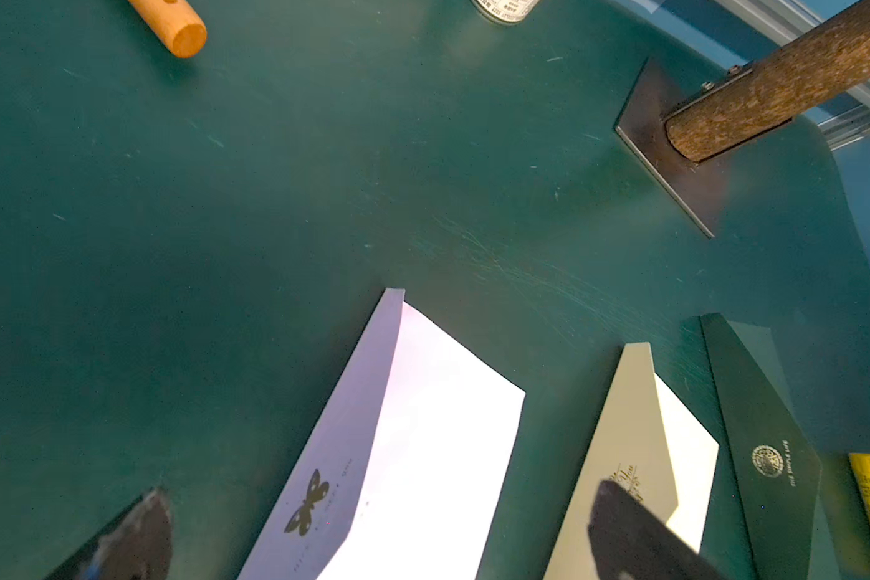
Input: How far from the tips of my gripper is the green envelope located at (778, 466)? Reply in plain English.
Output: Looks like 36.2 cm.
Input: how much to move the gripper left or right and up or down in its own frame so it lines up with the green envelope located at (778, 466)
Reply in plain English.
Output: The gripper should go 28.4 cm to the right and 17.9 cm down.
